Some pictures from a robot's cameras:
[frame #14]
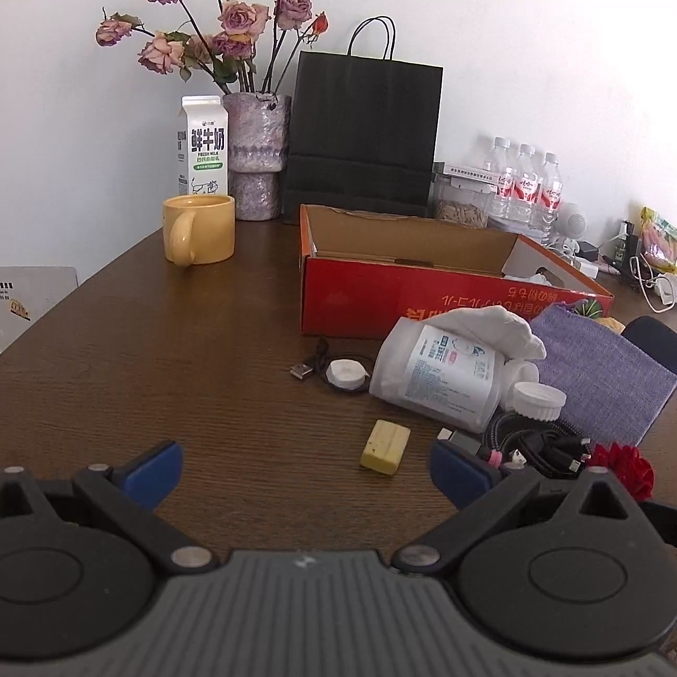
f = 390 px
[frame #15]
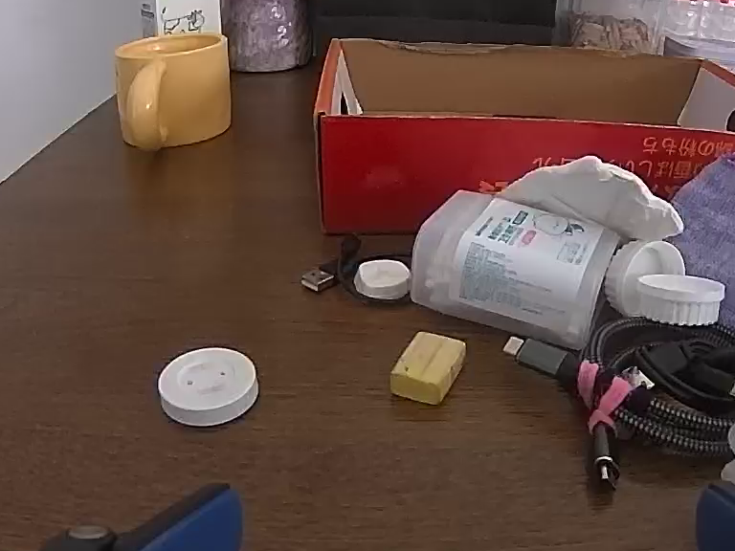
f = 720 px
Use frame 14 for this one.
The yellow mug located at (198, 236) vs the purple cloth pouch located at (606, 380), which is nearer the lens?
The purple cloth pouch.
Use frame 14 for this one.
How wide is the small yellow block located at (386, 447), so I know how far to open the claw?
2.2 centimeters.
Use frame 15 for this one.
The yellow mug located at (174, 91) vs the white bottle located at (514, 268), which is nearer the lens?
The white bottle.
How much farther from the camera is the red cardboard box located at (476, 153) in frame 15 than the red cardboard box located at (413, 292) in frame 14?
7.1 centimeters.
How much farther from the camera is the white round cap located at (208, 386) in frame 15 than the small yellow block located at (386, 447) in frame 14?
5.3 centimeters.
